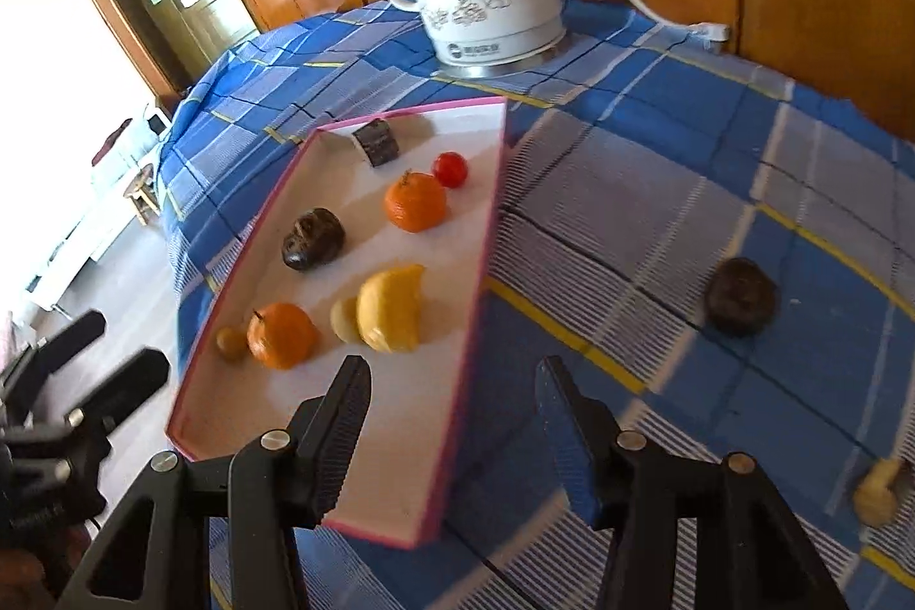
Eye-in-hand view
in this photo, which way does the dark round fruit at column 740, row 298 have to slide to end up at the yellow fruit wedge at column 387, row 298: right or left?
Left.
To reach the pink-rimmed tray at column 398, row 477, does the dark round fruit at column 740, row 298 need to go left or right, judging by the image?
Left.
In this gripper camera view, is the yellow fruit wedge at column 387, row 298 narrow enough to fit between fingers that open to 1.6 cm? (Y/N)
N.
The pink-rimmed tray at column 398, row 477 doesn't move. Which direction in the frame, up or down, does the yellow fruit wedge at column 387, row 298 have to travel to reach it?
Down.
